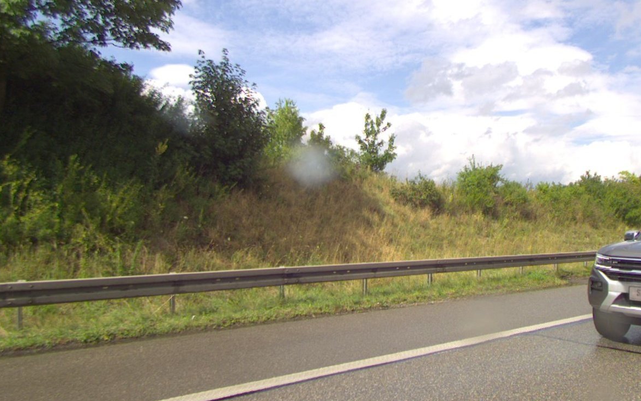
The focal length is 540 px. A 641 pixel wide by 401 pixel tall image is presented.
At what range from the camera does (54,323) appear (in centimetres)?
889

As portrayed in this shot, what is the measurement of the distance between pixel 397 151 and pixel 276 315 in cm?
1891

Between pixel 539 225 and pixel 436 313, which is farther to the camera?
pixel 539 225

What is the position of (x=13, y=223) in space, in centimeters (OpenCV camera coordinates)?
(-562, 42, 1059)

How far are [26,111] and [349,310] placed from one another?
915 centimetres

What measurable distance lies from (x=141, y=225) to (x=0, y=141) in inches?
134

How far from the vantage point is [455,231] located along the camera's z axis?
2168 cm

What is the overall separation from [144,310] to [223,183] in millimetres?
7602

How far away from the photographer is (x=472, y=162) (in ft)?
91.3

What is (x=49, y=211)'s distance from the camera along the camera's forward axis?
36.6 feet

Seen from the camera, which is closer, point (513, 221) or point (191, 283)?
point (191, 283)

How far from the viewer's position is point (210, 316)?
27.2 ft

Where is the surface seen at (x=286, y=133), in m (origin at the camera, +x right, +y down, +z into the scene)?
(-2.34, -4.61, 39.75)

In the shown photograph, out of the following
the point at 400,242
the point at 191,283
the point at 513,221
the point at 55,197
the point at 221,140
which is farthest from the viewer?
the point at 513,221

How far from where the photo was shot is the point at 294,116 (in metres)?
39.4

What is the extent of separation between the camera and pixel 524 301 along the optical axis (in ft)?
33.4

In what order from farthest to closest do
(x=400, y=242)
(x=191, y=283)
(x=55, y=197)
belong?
(x=400, y=242) > (x=55, y=197) > (x=191, y=283)

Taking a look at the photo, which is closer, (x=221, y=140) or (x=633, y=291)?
(x=633, y=291)

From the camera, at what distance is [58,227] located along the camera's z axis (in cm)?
1114

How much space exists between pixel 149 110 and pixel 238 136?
274cm

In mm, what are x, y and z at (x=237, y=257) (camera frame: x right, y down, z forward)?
(-1880, 1274, 12698)

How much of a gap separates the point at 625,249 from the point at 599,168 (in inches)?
1336

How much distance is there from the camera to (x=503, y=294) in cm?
1135
